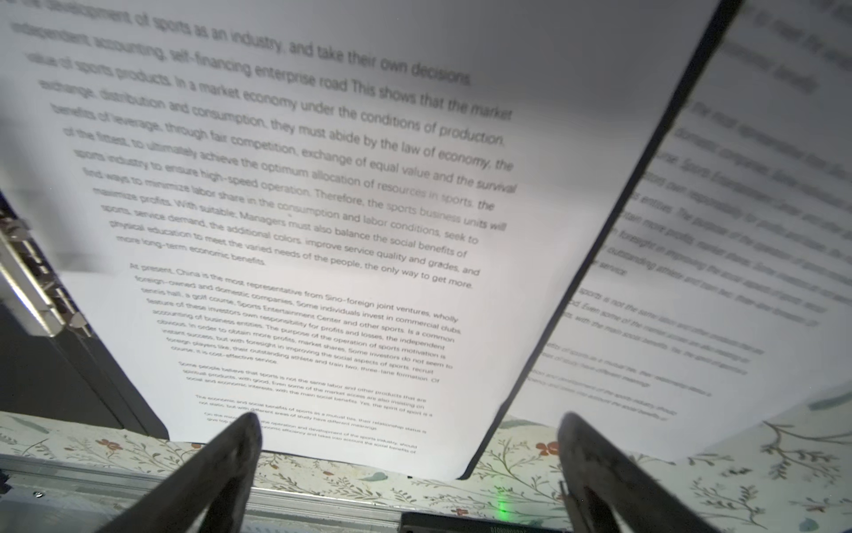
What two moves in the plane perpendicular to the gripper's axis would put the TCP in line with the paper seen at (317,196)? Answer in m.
Move the gripper 0.031 meters to the left and 0.059 meters up.
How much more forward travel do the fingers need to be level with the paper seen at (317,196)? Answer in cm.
Around 4.1 centimeters to go.
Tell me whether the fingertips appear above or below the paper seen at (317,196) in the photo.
In the photo, the fingertips are below the paper seen at (317,196).
